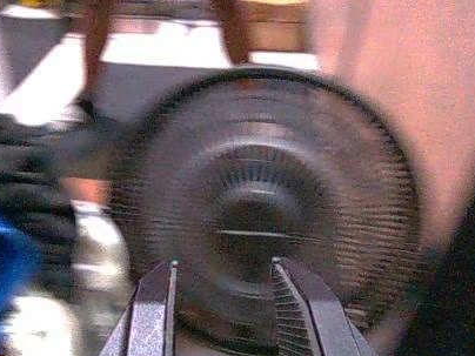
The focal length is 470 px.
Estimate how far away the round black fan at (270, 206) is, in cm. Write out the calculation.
True span ≈ 29.2 cm
Endpoints: (130, 247), (408, 167)
Apparent span = √((408 - 130)² + (247 - 167)²) = 289 px
Depth = focal length × true span / apparent span = 470 × 29.2 / 289 = 47.5 cm
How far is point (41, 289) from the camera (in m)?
0.322
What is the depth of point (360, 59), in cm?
93.8
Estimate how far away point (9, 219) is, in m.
0.306
